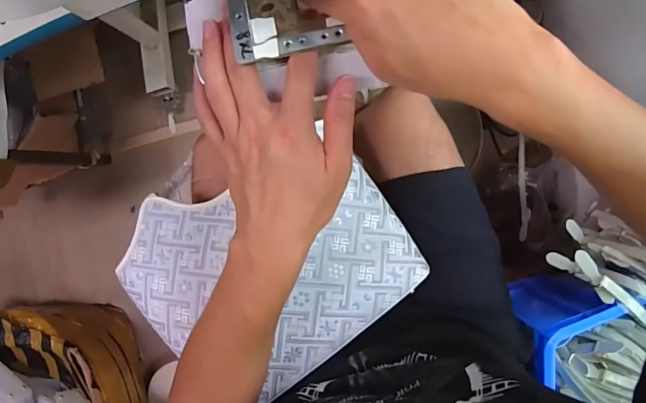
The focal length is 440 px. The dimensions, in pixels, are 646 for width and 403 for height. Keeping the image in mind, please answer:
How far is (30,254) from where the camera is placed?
1.178m

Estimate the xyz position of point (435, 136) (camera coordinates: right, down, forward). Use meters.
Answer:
(0.145, -0.084, 0.553)

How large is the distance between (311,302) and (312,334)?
0.034 metres

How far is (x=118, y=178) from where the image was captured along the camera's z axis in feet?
3.804

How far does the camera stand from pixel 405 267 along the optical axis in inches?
18.99

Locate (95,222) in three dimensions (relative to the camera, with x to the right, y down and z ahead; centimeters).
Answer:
(-67.0, 6.9, 117.3)

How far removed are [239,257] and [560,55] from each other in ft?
0.863

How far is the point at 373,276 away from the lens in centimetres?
47.4

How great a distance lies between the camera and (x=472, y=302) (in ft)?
1.622

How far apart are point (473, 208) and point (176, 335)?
1.311 feet

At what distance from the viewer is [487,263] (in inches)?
21.19

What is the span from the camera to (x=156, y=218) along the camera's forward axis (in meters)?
0.476

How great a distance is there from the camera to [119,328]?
1149 mm

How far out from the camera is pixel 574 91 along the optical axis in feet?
0.693

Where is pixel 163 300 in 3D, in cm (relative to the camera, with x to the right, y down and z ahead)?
(-17.8, 11.1, 46.0)
